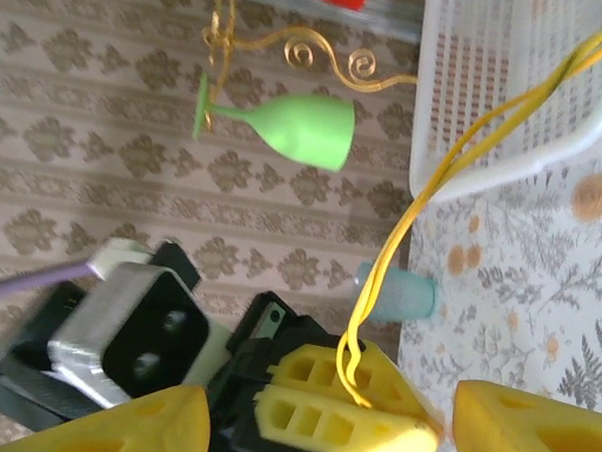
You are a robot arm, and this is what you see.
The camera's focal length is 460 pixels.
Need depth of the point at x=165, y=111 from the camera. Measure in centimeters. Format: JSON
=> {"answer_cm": 73.9}
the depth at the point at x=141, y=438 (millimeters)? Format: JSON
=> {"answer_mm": 71}
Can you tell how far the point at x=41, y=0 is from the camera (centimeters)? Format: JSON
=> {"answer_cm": 71.6}
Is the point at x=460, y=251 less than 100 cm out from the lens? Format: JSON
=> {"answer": true}
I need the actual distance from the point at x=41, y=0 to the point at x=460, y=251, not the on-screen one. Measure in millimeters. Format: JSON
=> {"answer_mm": 717}
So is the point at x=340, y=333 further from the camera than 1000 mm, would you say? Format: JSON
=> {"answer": false}
